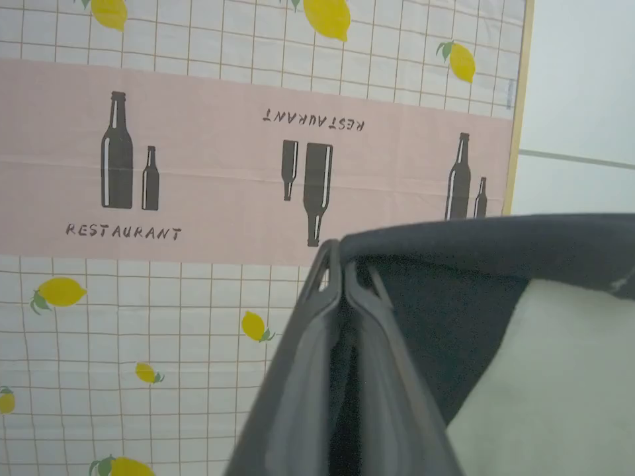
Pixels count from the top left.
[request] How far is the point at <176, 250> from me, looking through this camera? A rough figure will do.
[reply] The point at <176, 250> appears at a camera distance of 55 centimeters.
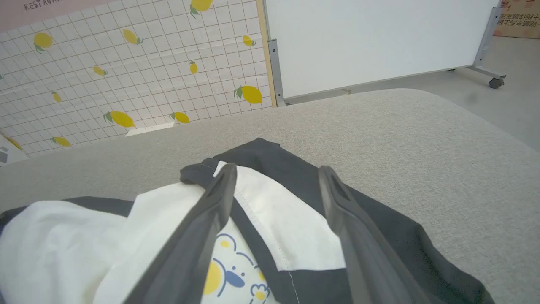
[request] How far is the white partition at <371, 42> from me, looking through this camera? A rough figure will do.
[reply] The white partition at <371, 42> appears at a camera distance of 99 centimeters.
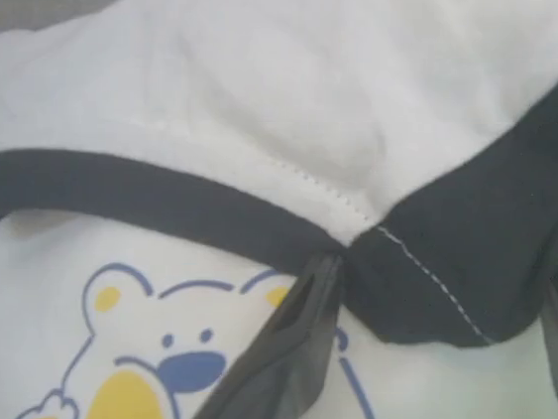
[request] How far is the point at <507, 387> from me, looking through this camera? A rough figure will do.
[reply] The point at <507, 387> appears at a camera distance of 9 centimeters.
